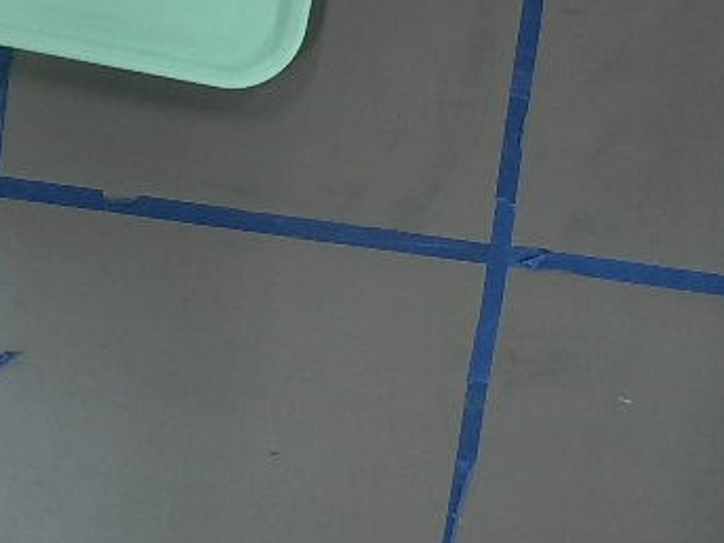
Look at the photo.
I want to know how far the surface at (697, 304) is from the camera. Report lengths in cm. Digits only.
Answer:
47.6
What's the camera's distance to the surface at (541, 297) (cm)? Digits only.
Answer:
47.1
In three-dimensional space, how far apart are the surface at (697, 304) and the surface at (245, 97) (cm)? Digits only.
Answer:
23.9
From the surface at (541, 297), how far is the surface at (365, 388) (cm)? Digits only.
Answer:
9.5
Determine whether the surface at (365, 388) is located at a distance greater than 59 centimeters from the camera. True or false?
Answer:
false
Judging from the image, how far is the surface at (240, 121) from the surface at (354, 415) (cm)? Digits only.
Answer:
15.0
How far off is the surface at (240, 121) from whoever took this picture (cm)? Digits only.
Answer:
45.6
